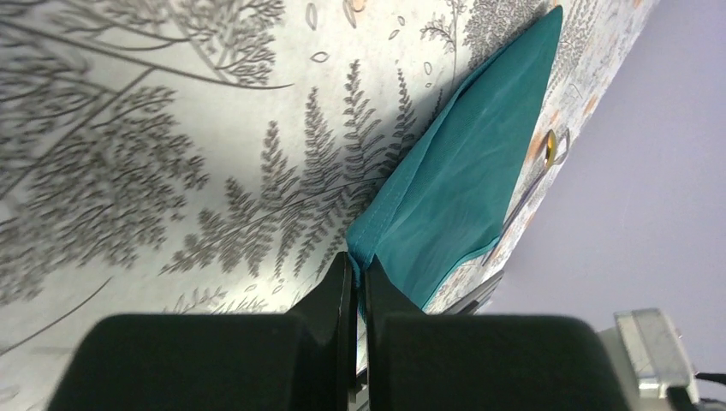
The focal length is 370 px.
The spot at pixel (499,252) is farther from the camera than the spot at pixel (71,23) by 22.4 inches.
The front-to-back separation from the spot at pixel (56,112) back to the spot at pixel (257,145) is 1.6 inches.
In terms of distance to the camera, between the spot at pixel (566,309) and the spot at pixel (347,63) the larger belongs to the spot at pixel (566,309).
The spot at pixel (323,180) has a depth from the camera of 5.7 inches.
